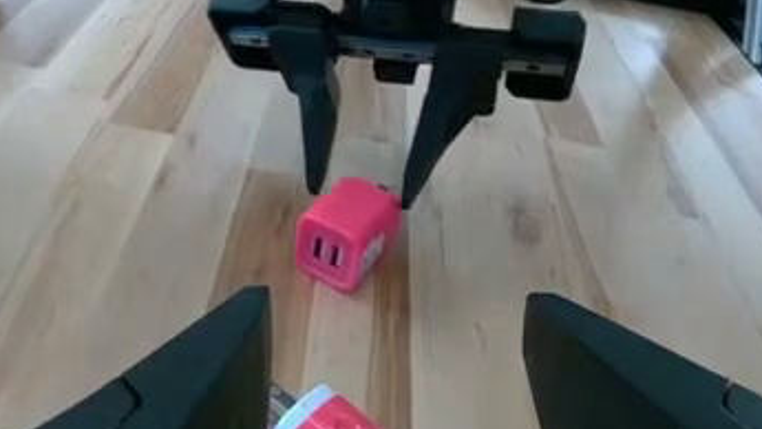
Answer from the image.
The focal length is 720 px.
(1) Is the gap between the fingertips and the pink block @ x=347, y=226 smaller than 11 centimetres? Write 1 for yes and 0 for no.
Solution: 0
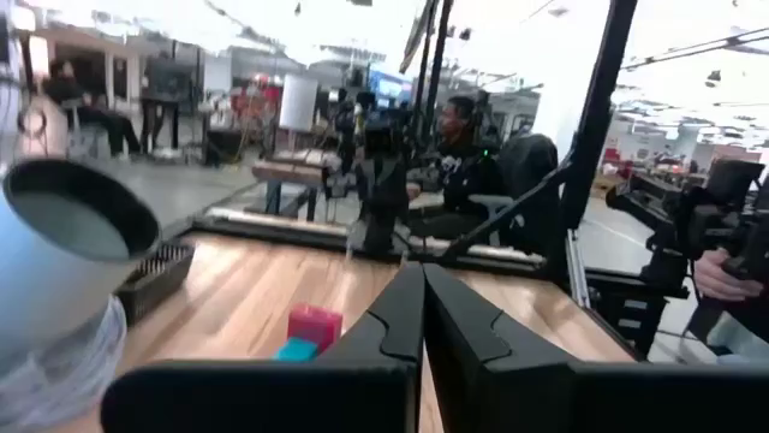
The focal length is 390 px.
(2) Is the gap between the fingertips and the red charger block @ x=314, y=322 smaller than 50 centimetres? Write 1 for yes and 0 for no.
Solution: 1
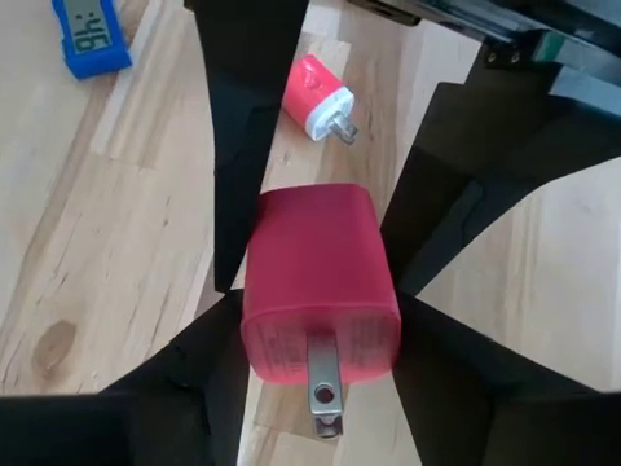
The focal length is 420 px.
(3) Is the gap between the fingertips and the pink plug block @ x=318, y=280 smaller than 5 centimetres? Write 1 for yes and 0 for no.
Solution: 1
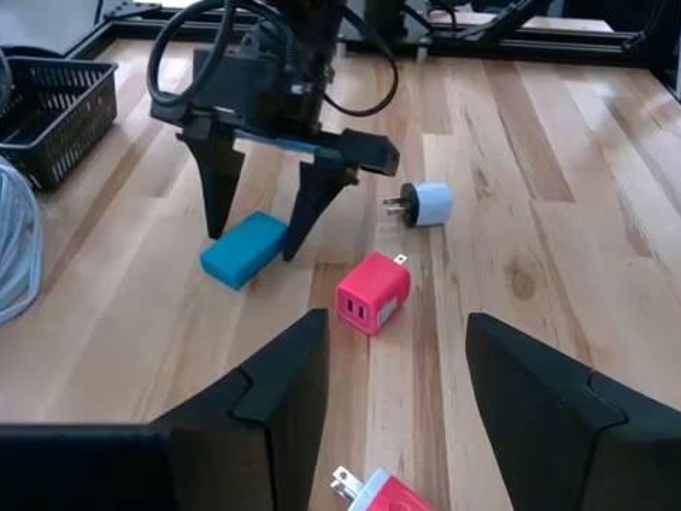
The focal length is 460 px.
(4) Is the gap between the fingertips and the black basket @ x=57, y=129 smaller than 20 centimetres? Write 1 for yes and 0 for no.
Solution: 0
